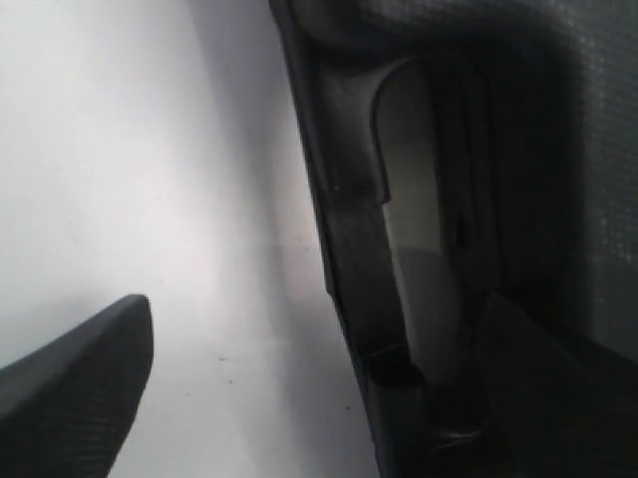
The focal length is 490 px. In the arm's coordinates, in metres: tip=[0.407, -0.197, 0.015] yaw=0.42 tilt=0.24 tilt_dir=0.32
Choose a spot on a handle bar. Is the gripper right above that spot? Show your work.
Handle bar: pixel (349, 240)
Spot straight below the gripper: (295, 278)
Error right in the image ≈ 0.006 m
Error up in the image ≈ 0.027 m
Image right, in the arm's axes = (cos(yaw), sin(yaw)) = (cos(0.42), sin(0.42)) = (0.913, 0.408)
Image up, in the arm's axes = (-sin(yaw), cos(yaw)) = (-0.408, 0.913)
Move = error right × image right + error up × image up = 0.006 × (0.913, 0.408) + 0.027 × (-0.408, 0.913) = (-0.006, 0.027) m
New position = tip + move = (0.407, -0.197) + (-0.006, 0.027) = (0.401, -0.170) m
Length of the move = √((-0.006)² + 0.027²) = 0.028 m
Lined up (within 0.02 m)? 0.028 ≥ 0.02, so no
